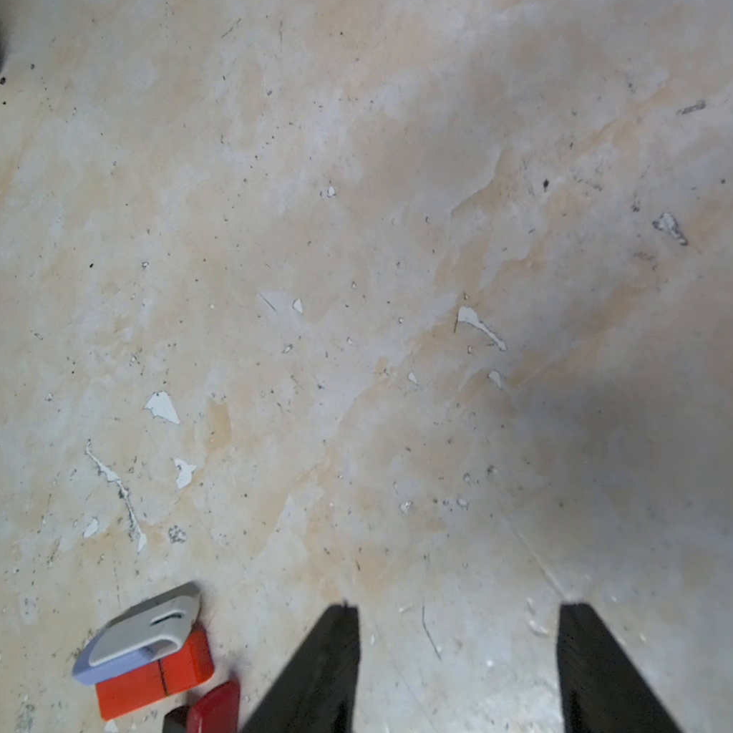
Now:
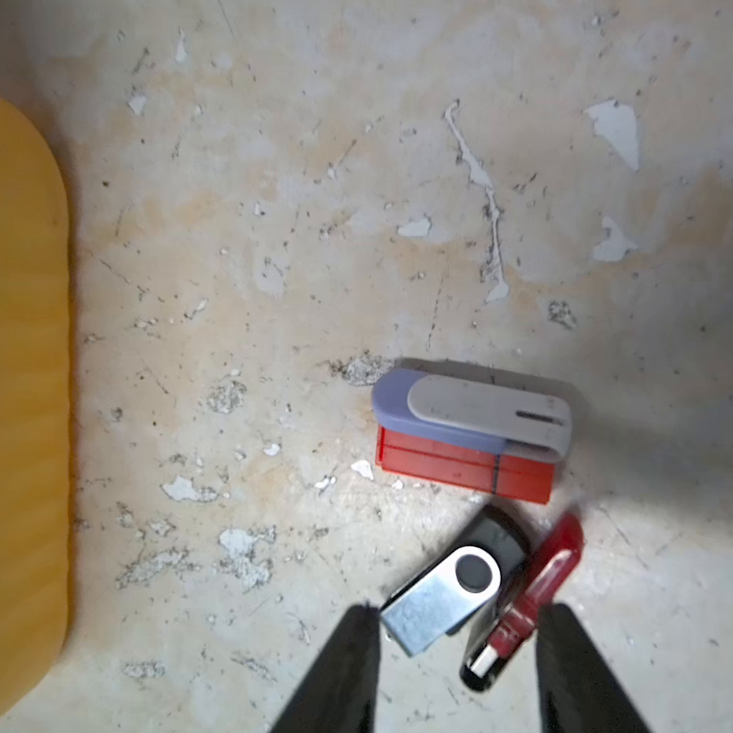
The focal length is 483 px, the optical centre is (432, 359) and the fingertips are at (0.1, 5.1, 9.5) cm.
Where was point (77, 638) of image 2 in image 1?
out of view
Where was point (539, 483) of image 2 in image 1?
[187, 669]
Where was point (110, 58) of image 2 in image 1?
out of view
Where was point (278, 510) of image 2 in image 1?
out of view
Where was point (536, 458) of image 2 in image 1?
[180, 649]
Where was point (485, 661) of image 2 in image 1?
out of view
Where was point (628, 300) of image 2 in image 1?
[204, 502]
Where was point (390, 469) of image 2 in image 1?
[113, 716]
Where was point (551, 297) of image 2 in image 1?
[168, 526]
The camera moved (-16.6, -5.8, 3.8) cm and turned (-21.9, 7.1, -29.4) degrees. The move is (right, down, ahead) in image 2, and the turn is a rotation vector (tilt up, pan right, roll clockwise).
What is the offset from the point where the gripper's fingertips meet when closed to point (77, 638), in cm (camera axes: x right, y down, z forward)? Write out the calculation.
Match in image 1: out of view, so can't triangulate
Estimated depth ≈ 20.2 cm
Right of the camera ≈ -14.9 cm
Down from the camera ≈ 10.9 cm
From the fingertips = (right, down, depth) − fingertips = (-14.9, 10.9, 20.2) − (0.1, 5.1, 9.5) = (-15.0, 5.8, 10.7) cm
Between the fingers? no
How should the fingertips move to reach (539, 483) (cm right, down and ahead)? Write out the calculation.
Match in image 1: (187, 669)
Lens distortion: small
Without the rotation = (187, 669) rotated by (21.9, -7.1, 29.4) degrees = (64, 311)
Disparity in x = 64 − 539 = -475 px
Pixels from centre = 64 − 432 = -368 px
Depth = (focal length × move right − pixels from centre × move ahead) / disparity = (483 × (-16.6) − (-368) × 3.8) / (-475) = (-8017.8 − (-1398.4)) / (-475) = -6619.4 / (-475) = 13.9 cm
Right of the camera ≈ 3.1 cm
Down from the camera ≈ 3.3 cm
From the fingertips = (right, down, depth) − fingertips = (3.1, 3.3, 13.9) − (0.1, 5.1, 9.5) = (3.0, -1.8, 4.4) cm
Between the fingers? no
